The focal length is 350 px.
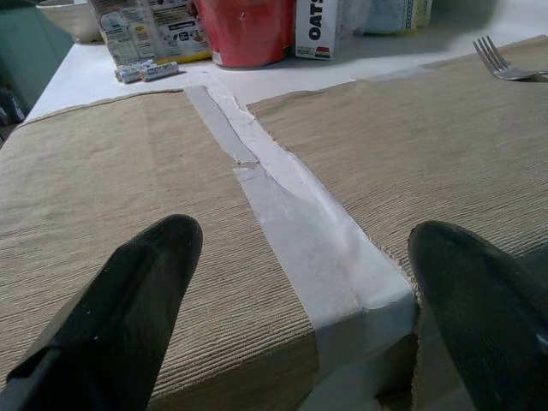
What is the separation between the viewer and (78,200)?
21.8 centimetres

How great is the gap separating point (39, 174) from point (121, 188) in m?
0.08

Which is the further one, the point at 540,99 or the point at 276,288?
the point at 540,99

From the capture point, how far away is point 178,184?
22.2 centimetres

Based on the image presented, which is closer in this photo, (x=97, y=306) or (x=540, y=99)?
(x=97, y=306)

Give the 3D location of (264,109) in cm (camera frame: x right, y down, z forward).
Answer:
(-1.1, -8.6, 30.5)

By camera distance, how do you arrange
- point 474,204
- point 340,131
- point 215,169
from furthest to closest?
point 340,131
point 215,169
point 474,204

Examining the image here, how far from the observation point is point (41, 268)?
0.17 m

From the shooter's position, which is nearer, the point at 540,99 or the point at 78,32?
the point at 540,99

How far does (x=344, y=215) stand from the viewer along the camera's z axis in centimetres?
18.2

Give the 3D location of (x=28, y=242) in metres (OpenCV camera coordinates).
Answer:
(-0.138, 0.020, 0.190)

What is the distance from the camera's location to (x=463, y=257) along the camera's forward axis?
76 mm

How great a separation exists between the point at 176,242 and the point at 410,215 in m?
0.13

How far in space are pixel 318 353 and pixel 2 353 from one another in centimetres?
12.6

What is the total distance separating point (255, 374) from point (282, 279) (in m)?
0.04

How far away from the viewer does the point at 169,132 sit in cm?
28.6

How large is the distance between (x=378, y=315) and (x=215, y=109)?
0.24 m

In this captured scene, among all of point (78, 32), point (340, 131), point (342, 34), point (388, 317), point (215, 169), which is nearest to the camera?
point (388, 317)

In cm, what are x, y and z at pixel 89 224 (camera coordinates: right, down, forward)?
(-10.8, 1.1, 19.8)

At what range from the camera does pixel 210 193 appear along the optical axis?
21.0cm

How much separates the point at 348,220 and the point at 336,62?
281 mm

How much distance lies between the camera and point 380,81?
1.080 ft

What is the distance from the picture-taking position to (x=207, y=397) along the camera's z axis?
12.7 cm
